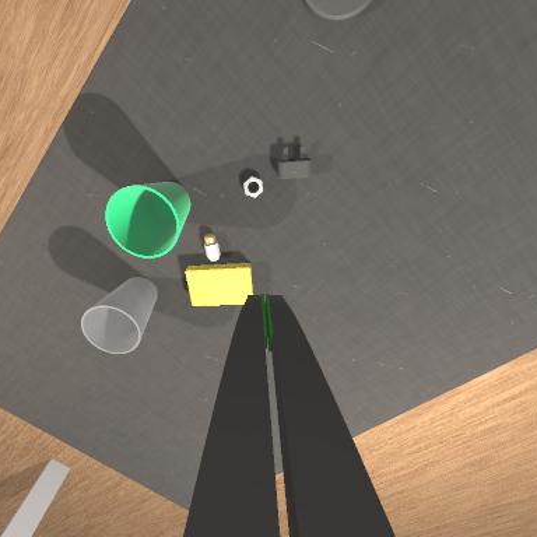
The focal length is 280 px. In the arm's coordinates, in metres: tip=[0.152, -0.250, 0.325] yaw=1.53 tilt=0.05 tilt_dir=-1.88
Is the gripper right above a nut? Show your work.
Nut: at (249, 192)
Where the gripper would land: (263, 197)
Offset right in the image ≈ -0.020 m
Offset up in the image ≈ 0.010 m
Image right, in the arm's axes = (cos(yaw), sin(yaw)) = (cos(1.53), sin(1.53)) = (0.041, 0.999)
Image up, in the arm's axes = (-sin(yaw), cos(yaw)) = (-0.999, 0.041)
Move = offset right × image right + offset up × image up = -0.020 × (0.041, 0.999) + 0.010 × (-0.999, 0.041) = (-0.011, -0.020) m
Goal = tip + move = (0.152, -0.250) + (-0.011, -0.020) = (0.141, -0.270) m
Length of the move = √((-0.011)² + (-0.020)²) = 0.023 m
Lined up (within 0.02 m)? 0.023 ≥ 0.02, so no
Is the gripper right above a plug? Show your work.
Plug: at (294, 165)
Where the gripper would land: (263, 197)
Offset right in the image ≈ 0.038 m
Offset up in the image ≈ 0.048 m
Image right, in the arm's axes = (cos(yaw), sin(yaw)) = (cos(1.53), sin(1.53)) = (0.041, 0.999)
Image up, in the arm's axes = (-sin(yaw), cos(yaw)) = (-0.999, 0.041)
Move = offset right × image right + offset up × image up = 0.038 × (0.041, 0.999) + 0.048 × (-0.999, 0.041) = (-0.046, 0.040) m
Goal = tip + move = (0.152, -0.250) + (-0.046, 0.040) = (0.106, -0.210) m
Length of the move = √((-0.046)² + 0.040²) = 0.061 m
Lined up (within 0.02 m)? 0.061 ≥ 0.02, so no
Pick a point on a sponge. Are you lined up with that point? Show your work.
Sponge: at (220, 283)
Where the gripper would land: (263, 197)
Offset right in the image ≈ -0.064 m
Offset up in the image ≈ -0.132 m
Image right, in the arm's axes = (cos(yaw), sin(yaw)) = (cos(1.53), sin(1.53)) = (0.041, 0.999)
Image up, in the arm's axes = (-sin(yaw), cos(yaw)) = (-0.999, 0.041)
Move = offset right × image right + offset up × image up = -0.064 × (0.041, 0.999) + (-0.132) × (-0.999, 0.041) = (0.129, -0.069) m
Goal = tip + move = (0.152, -0.250) + (0.129, -0.069) = (0.281, -0.319) m
Length of the move = √(0.129² + (-0.069)²) = 0.146 m
Lined up (within 0.02 m)? 0.146 ≥ 0.02, so no
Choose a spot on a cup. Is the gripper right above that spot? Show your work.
Cup: at (147, 217)
Where the gripper would land: (263, 197)
Offset right in the image ≈ -0.167 m
Offset up in the image ≈ -0.026 m
Image right, in the arm's axes = (cos(yaw), sin(yaw)) = (cos(1.53), sin(1.53)) = (0.041, 0.999)
Image up, in the arm's axes = (-sin(yaw), cos(yaw)) = (-0.999, 0.041)
Move = offset right × image right + offset up × image up = -0.167 × (0.041, 0.999) + (-0.026) × (-0.999, 0.041) = (0.019, -0.168) m
Goal = tip + move = (0.152, -0.250) + (0.019, -0.168) = (0.171, -0.418) m
Length of the move = √(0.019² + (-0.168)²) = 0.169 m
Lined up (within 0.02 m)? 0.169 ≥ 0.02, so no
